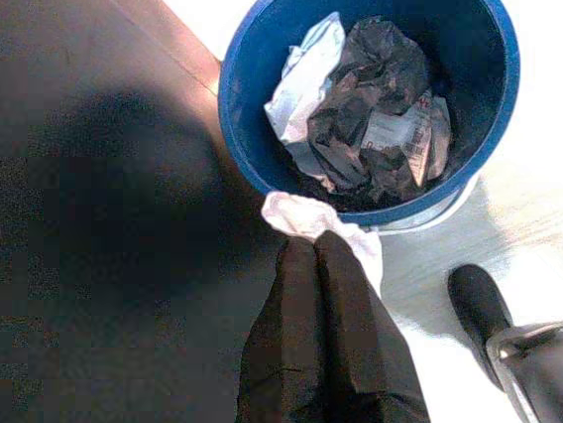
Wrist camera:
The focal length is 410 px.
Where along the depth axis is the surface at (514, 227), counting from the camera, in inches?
22.6 inches
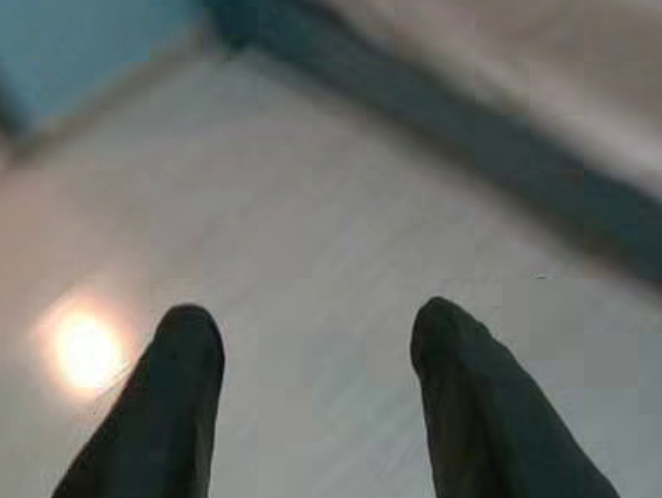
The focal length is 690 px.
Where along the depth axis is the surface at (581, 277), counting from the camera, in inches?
37.2 inches
